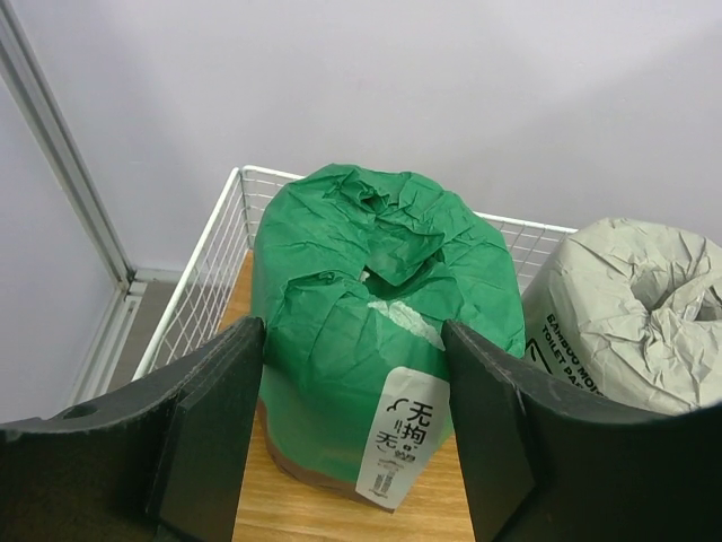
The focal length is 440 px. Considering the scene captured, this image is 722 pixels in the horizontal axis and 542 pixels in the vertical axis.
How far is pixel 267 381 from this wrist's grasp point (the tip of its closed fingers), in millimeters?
37

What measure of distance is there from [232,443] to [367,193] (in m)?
0.103

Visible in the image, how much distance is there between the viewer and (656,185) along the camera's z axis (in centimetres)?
64.1

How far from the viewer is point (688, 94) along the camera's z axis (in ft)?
1.742

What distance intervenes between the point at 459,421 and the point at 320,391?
42 mm

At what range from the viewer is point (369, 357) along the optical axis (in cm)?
13.1

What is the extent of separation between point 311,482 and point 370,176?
0.459 feet

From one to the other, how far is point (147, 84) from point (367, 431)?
1.785 ft

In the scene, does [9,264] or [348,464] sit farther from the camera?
[9,264]

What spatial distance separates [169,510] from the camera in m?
0.076

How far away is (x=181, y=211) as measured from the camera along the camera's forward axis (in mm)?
697

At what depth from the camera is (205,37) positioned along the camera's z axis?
488mm

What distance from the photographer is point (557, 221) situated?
700 mm

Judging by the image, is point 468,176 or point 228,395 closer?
point 228,395

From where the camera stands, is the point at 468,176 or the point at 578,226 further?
the point at 578,226

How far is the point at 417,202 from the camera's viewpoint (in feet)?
0.619

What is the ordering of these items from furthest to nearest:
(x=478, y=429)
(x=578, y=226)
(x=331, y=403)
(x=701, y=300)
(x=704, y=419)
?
1. (x=578, y=226)
2. (x=701, y=300)
3. (x=331, y=403)
4. (x=478, y=429)
5. (x=704, y=419)

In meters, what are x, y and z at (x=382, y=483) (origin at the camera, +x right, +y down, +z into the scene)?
(0.008, 0.080, 0.169)

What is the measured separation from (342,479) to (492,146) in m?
0.519

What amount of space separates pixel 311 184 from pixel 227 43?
40.4cm

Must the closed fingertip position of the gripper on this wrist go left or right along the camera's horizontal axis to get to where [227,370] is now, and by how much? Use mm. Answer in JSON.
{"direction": "left", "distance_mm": 29}

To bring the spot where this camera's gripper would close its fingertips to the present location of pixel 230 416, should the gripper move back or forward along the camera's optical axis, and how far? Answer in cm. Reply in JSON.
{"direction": "back", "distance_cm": 3.8}

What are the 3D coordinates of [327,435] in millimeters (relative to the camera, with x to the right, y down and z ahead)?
(-12, 55, 152)

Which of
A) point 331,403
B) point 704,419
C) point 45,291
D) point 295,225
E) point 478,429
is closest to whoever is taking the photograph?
point 704,419

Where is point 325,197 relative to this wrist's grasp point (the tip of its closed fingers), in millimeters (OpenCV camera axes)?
(-11, -48, 26)

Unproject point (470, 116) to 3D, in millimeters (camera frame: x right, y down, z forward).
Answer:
(138, -198, 559)

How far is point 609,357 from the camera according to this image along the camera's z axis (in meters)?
0.160
